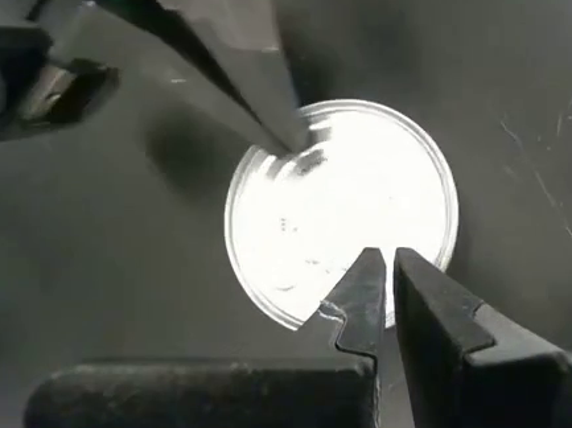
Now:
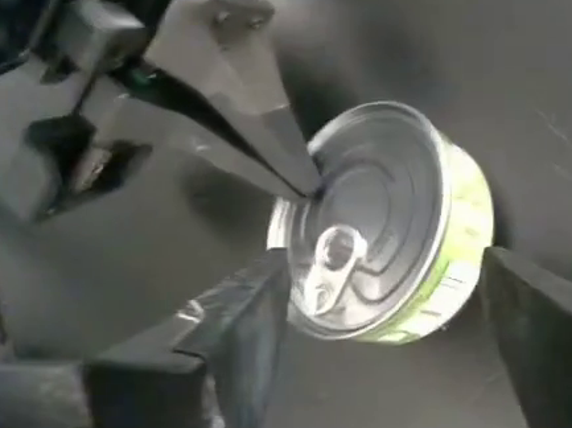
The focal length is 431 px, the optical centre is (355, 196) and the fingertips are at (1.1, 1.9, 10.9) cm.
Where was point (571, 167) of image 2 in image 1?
[520, 169]
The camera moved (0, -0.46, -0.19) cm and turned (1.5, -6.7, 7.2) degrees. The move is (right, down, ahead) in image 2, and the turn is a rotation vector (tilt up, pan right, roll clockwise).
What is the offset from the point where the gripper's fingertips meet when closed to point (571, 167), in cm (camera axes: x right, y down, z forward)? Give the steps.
Match in image 1: (520, 169)
Lens distortion: small, but the shift is too small to rely on once the turn is undone
Estimated depth ≈ 16.4 cm
Right of the camera = (x - centre x) · depth / focal length = (571 - 355) · 16.4 / 431 = 8.2 cm
Down from the camera = (y - centre y) · depth / focal length = (167 - 196) · 16.4 / 431 = -1.1 cm
Offset = (right, down, depth) - fingertips = (8.2, -1.1, 16.4) - (1.1, 1.9, 10.9) = (7.1, -3.0, 5.5) cm
Would closing now pinch that exact spot? no
